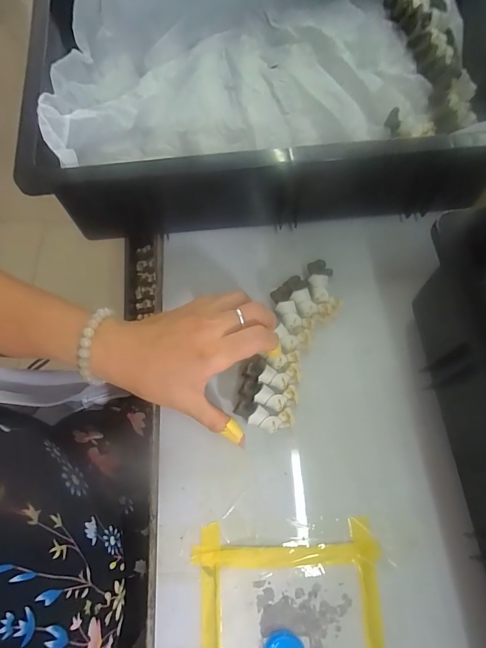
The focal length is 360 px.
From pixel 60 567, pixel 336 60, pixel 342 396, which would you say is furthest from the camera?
pixel 336 60

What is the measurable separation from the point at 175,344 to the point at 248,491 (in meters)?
0.138

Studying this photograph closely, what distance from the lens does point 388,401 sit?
0.320 m

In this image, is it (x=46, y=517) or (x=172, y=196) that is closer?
(x=46, y=517)

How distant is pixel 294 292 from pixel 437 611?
280mm

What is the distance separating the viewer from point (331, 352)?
13.13 inches

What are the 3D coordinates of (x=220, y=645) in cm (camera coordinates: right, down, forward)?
(-1.7, 23.9, 22.8)

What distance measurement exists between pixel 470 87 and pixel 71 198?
1.313ft

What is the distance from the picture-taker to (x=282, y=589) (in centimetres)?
24.6

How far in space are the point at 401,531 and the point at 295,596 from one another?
10.0cm

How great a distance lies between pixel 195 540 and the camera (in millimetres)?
261

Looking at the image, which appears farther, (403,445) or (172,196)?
(172,196)

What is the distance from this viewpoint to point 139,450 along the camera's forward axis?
1.321ft

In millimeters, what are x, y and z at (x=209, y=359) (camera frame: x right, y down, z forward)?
(-24, 29, 254)

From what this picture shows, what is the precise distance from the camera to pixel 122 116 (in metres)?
0.405

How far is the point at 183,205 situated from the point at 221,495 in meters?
0.257

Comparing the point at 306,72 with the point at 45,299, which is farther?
the point at 306,72

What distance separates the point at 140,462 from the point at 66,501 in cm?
16.3

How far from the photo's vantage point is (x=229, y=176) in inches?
12.44

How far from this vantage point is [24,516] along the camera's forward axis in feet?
0.643

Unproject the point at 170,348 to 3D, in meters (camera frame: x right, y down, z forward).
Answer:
(-0.051, 0.022, 0.252)

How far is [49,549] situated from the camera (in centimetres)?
20.5

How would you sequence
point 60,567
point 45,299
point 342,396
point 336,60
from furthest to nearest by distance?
point 336,60 > point 342,396 > point 45,299 > point 60,567
